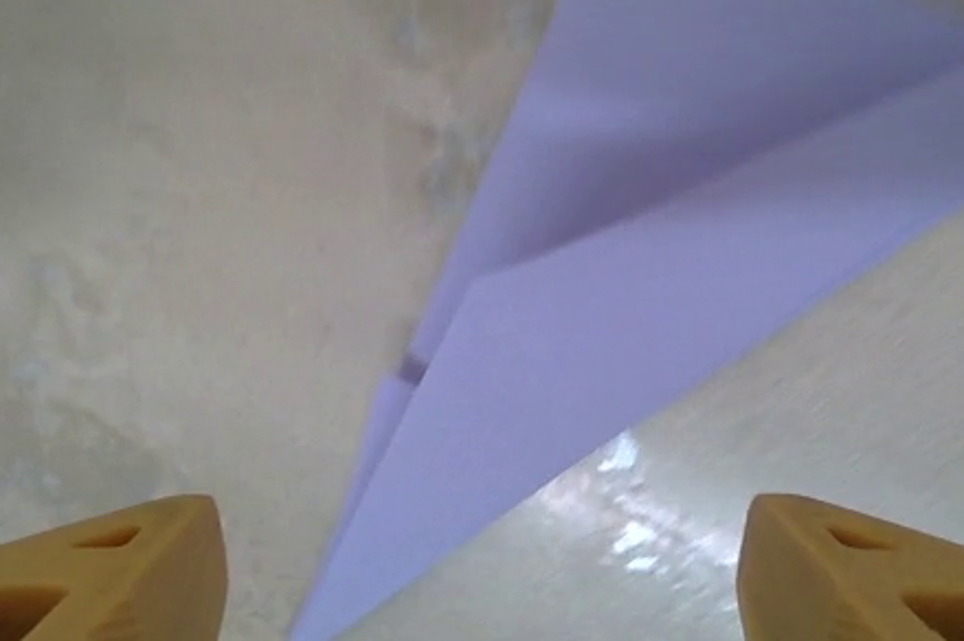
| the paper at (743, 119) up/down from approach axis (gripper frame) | 2.1 cm up. |
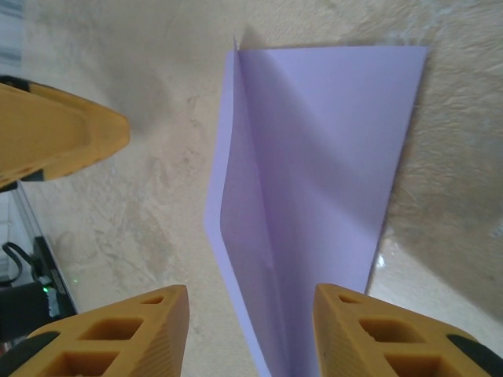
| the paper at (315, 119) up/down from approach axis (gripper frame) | 4.0 cm up. |
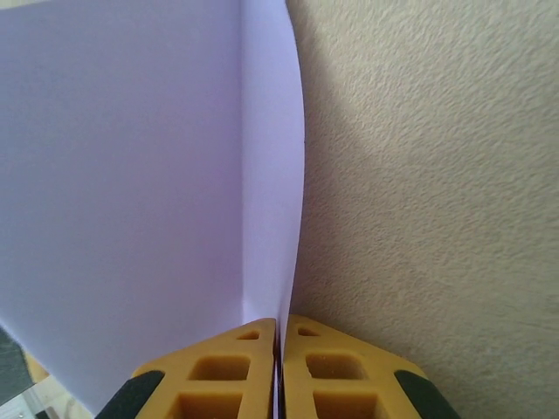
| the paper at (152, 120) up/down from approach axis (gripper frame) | 5.1 cm up. |
